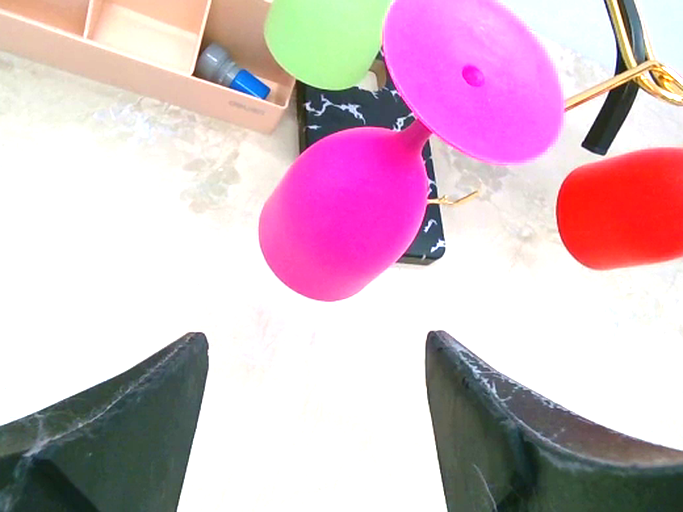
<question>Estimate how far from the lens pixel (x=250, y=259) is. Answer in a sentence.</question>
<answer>That's 42.4 cm.</answer>
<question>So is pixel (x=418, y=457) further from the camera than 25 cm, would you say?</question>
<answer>Yes</answer>
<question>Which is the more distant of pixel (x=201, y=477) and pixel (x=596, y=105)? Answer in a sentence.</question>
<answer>That's pixel (x=596, y=105).</answer>
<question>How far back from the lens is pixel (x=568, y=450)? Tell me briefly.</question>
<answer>Roughly 6.6 cm.</answer>
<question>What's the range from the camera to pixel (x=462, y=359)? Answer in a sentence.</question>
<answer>Pixel (x=462, y=359) sits about 11.8 cm away.</answer>
